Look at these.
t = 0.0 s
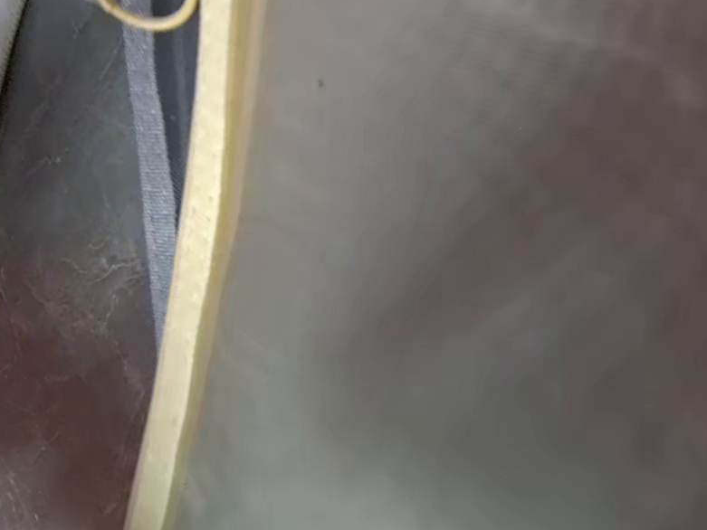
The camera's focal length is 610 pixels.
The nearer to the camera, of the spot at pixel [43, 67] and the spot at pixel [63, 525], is the spot at pixel [43, 67].
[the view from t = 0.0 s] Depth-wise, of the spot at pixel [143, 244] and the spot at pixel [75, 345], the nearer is the spot at pixel [143, 244].
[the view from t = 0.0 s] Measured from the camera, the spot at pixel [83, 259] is 7.7 inches away.
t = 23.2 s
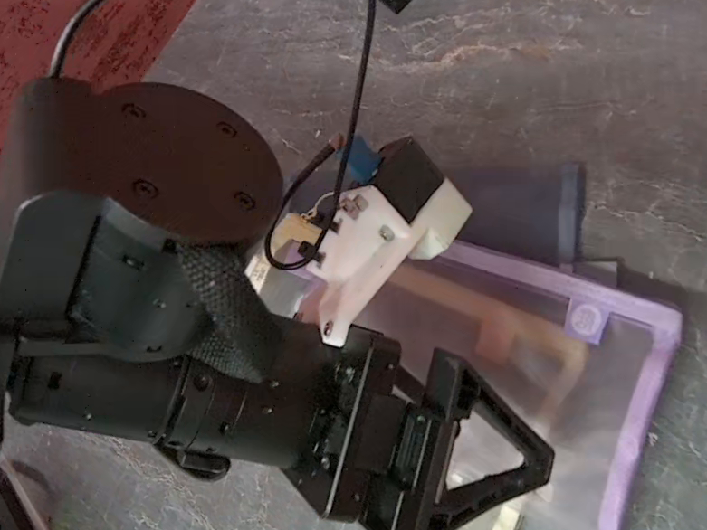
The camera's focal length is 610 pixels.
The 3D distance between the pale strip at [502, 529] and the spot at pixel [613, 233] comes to 6.4 inches.
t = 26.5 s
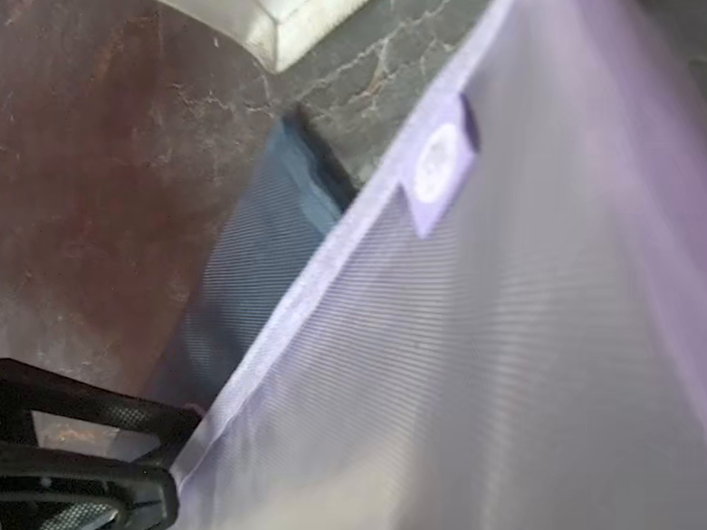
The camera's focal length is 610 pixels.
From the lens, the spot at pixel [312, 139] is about 7.2 inches away.
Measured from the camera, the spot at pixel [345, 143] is 6.7 inches away.
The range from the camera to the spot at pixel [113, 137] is 11.6 inches.
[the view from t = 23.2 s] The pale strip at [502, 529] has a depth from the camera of 12.4 inches.
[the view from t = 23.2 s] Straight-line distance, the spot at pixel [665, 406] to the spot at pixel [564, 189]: 5.1 inches.
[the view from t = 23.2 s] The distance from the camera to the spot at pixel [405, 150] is 10.6 inches.
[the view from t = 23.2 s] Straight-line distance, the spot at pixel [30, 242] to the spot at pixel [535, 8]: 14.4 inches.
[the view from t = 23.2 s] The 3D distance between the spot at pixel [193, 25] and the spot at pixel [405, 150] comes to 16.3 inches.
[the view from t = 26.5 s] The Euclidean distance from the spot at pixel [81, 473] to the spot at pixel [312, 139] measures 4.2 inches.
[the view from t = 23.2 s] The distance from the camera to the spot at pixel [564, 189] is 14.2 inches.
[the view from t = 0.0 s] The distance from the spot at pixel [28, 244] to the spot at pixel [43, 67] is 2.3 inches.
